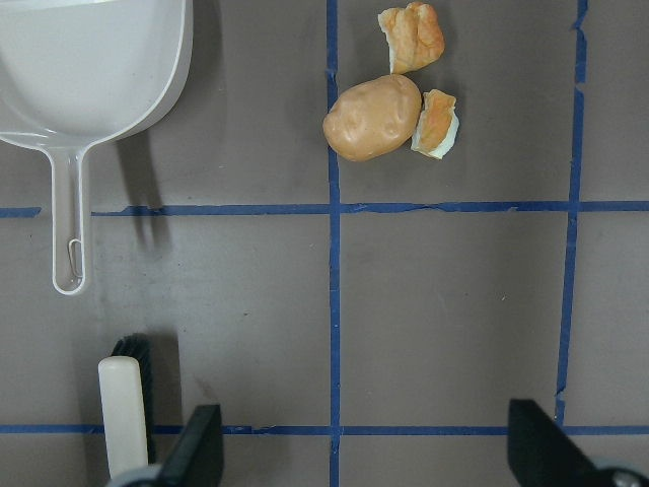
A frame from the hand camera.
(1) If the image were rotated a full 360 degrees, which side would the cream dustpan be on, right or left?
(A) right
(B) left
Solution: B
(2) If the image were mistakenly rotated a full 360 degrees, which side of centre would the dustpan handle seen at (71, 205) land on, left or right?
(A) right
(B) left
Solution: B
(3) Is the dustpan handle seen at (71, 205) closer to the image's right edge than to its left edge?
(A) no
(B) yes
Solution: A
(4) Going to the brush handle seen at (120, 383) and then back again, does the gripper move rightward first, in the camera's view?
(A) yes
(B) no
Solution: B
